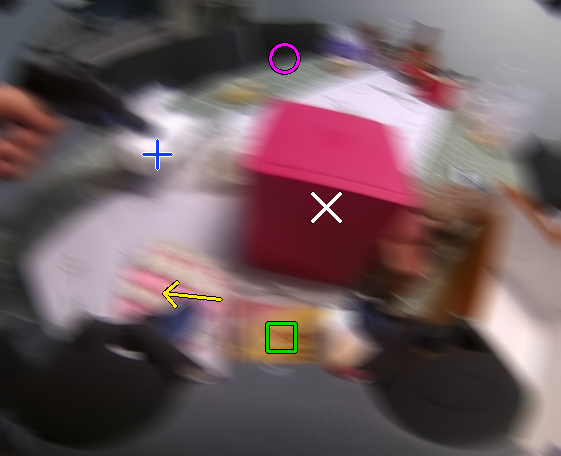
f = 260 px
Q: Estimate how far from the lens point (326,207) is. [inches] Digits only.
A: 6.7
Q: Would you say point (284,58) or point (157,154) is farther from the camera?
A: point (284,58)
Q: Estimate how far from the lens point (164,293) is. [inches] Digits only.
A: 7.8
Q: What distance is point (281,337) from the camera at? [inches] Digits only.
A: 6.9
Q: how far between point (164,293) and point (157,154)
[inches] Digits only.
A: 6.0
